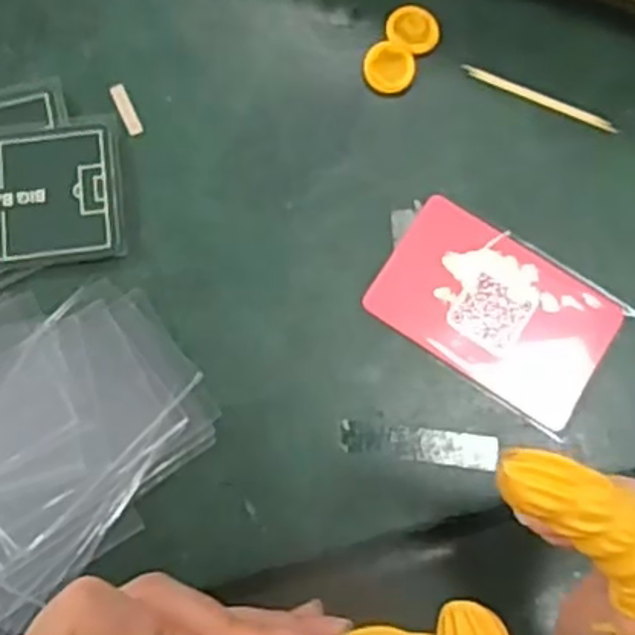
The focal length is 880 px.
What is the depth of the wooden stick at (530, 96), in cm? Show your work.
Edges: (464, 69), (617, 131)
Real size ≈ 6.6 cm
Size in pixels = √((617 - 464)² + (131 - 69)²) = 165 px
Distance from the camera = focal length × real size / size in pixels = 880 × 6.6 / 165 = 35.2 cm
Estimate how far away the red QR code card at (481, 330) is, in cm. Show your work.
Edges: (393, 246), (596, 372)
Real size ≈ 9.1 cm
Size in pixels = √((596 - 393)² + (372 - 246)²) = 239 px
Distance from the camera = focal length × real size / size in pixels = 880 × 9.1 / 239 = 33.5 cm
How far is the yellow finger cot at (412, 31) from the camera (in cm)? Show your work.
Edges: (383, 31), (441, 31)
Real size ≈ 2.3 cm
Size in pixels = 441 - 383 = 58 px
Distance from the camera = focal length × real size / size in pixels = 880 × 2.3 / 58 = 34.9 cm
